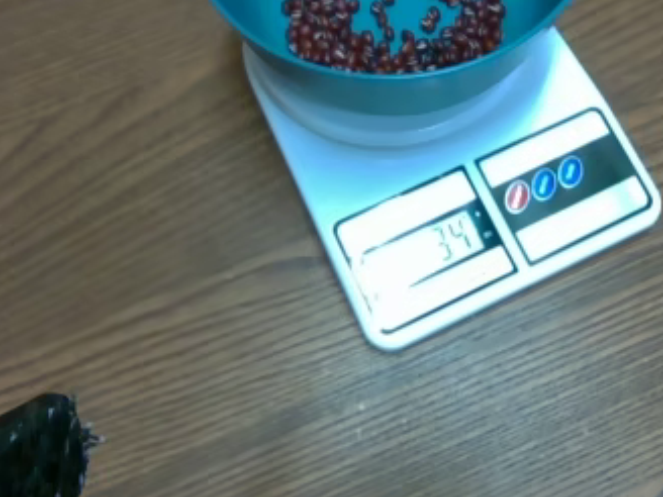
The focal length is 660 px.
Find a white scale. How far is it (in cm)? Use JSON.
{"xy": [467, 196], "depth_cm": 30.4}
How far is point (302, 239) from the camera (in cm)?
31.9
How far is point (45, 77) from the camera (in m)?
0.358
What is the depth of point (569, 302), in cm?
30.5
